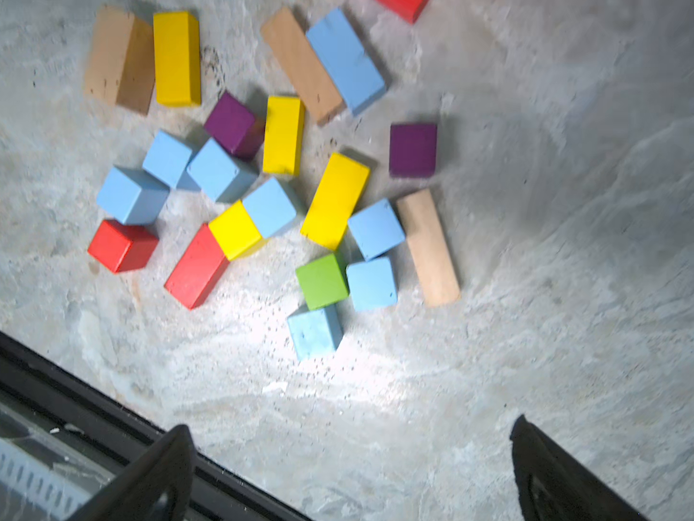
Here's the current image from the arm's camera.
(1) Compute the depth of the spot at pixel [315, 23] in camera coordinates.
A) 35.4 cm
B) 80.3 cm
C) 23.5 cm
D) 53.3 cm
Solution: C
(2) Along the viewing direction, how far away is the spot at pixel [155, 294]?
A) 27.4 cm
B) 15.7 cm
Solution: A
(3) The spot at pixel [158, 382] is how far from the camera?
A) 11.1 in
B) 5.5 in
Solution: A
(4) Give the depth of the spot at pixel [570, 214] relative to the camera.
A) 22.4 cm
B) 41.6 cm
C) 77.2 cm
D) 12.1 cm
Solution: A
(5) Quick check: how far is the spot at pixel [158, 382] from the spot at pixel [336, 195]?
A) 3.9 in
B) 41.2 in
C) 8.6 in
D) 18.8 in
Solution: C
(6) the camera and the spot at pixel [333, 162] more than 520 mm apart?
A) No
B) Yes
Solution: A
